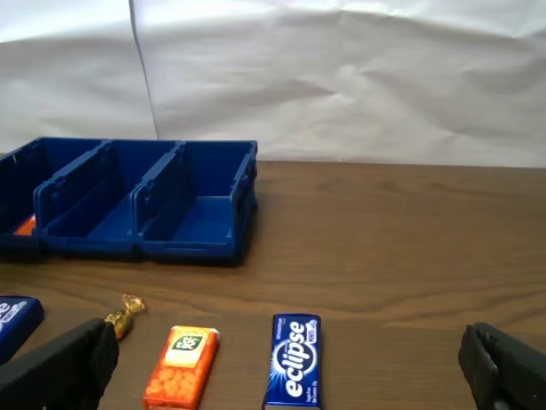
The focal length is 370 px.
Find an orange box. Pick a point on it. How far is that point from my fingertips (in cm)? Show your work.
Where the fingertips would meet: at (292, 323), depth ≈ 9.9 cm
Orange box: at (175, 386), depth ≈ 25.3 cm
Forward = object depth - fingertip depth = 25.3 - 9.9 = 15.4 cm
Right of the fingertips ≈ -7.9 cm
Down from the fingertips ≈ 9.1 cm
Total distance = √(forward² + right² + down²) = √(15.4² + (-7.9)² + 9.1²) = 19.6 cm
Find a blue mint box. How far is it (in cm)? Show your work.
Position in the image: (295, 376)
Edge pixels: (271, 361), (320, 361)
Apparent size = 320 - 271 = 49 px
Actual size ≈ 3.4 cm
Distance = focal length · actual size / apparent size = 370 · 3.4 / 49 = 25.7 cm
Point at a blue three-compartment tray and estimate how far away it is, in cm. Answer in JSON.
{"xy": [117, 203], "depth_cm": 49.9}
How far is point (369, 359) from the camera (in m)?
0.289
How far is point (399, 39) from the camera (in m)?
0.522
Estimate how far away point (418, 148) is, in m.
0.602
